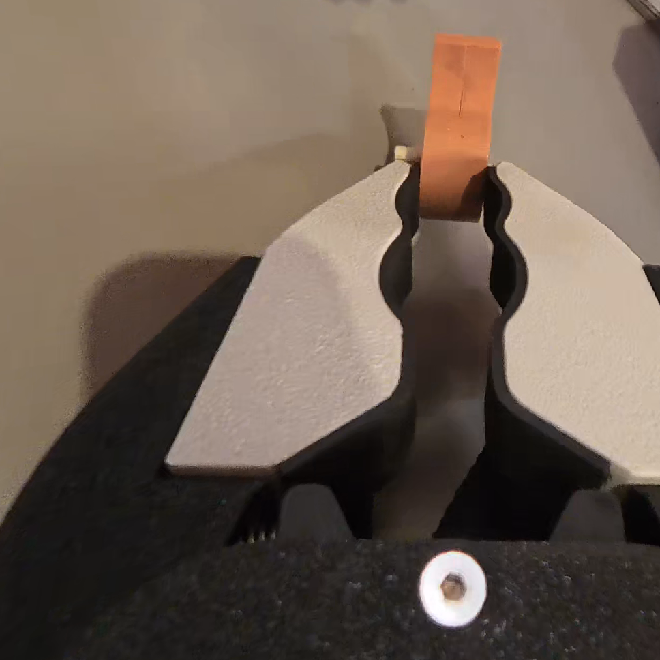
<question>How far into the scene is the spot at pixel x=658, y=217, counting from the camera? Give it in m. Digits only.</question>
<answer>0.161</answer>
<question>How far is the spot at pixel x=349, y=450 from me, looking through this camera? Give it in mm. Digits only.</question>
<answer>74</answer>
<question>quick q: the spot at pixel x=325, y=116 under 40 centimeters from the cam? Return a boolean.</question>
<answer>True</answer>
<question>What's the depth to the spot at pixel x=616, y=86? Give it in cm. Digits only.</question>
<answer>16.6</answer>
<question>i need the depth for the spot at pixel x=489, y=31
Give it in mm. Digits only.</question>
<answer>168</answer>
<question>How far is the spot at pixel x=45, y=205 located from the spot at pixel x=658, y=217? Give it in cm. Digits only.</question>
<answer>18.1</answer>
